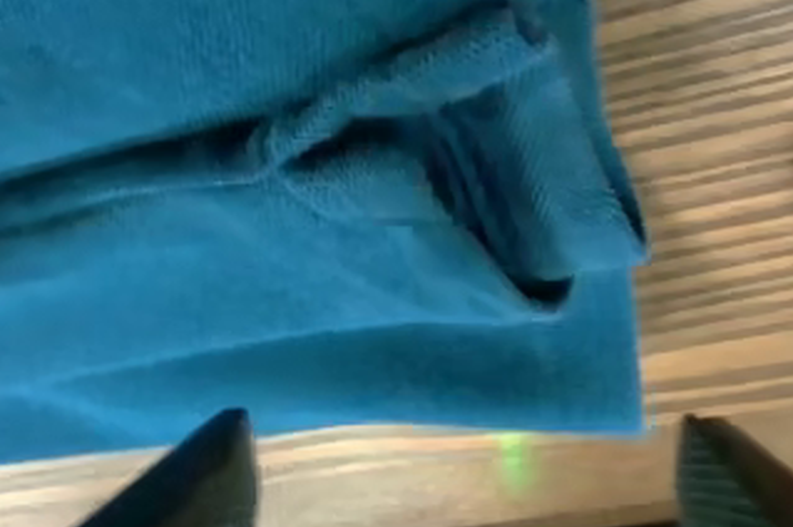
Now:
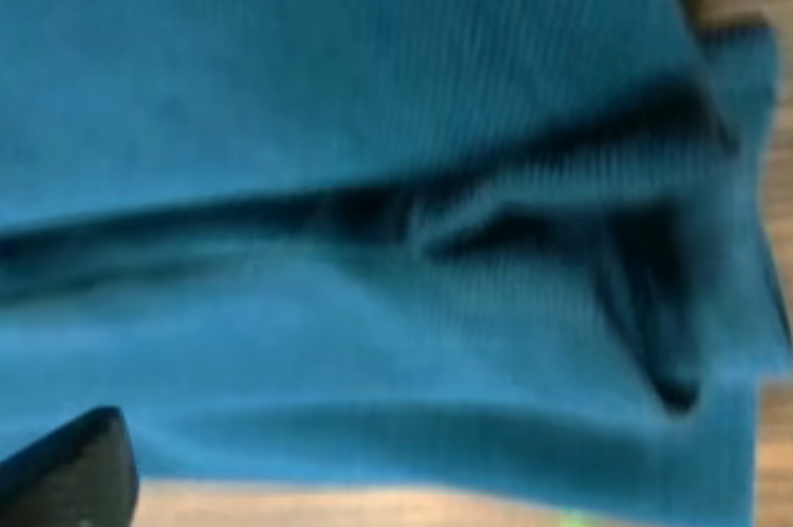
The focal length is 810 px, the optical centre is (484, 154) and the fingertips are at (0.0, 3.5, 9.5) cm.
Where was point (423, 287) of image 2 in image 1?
[298, 209]
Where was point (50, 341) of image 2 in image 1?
out of view
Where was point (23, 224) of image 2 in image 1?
out of view
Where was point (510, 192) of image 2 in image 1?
[350, 104]
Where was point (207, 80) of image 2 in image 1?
[61, 28]
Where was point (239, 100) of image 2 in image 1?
[94, 45]
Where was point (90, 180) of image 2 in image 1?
out of view
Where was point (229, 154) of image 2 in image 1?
[96, 100]
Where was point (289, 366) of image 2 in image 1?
[196, 308]
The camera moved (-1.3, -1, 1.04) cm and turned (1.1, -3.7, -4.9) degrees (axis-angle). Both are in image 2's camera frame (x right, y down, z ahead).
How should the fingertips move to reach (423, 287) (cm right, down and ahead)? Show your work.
Match in image 1: (298, 209)
Lens distortion: small
Without the rotation = (298, 209) rotated by (-1.1, 3.7, 4.9) degrees = (347, 210)
Disparity in y = 210 - 287 = -77 px
Pixels from centre = 210 - 154 = 56 px
Depth = (focal length · move down - pixels from centre · move ahead) / disparity = (810 · (-1) - 56 · 1.04) / (-77) = (-810 - 58.24) / (-77) = -868.24 / (-77) = 11.3 cm
Right of the camera = (x - centre x) · depth / focal length = (423 - 484) · 11.3 / 810 = -0.9 cm
Down from the camera = (y - centre y) · depth / focal length = (287 - 154) · 11.3 / 810 = 1.9 cm
Offset = (right, down, depth) - fingertips = (-0.9, 1.9, 11.3) - (0.0, 3.5, 9.5) = (-0.9, -1.6, 1.8) cm
Would closing now pinch that exact spot? no
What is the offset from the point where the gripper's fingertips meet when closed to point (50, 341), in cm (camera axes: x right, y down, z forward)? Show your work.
Match in image 1: out of view, so can't triangulate
Estimated depth ≈ 14.8 cm
Right of the camera = (x - centre x) · depth / focal length = (50 - 484) · 14.8 / 810 = -7.9 cm
Down from the camera = (y - centre y) · depth / focal length = (341 - 154) · 14.8 / 810 = 3.4 cm
Offset = (right, down, depth) - fingertips = (-7.9, 3.4, 14.8) - (0.0, 3.5, 9.5) = (-7.9, -0.1, 5.3) cm
Would closing now pinch that exact spot? no
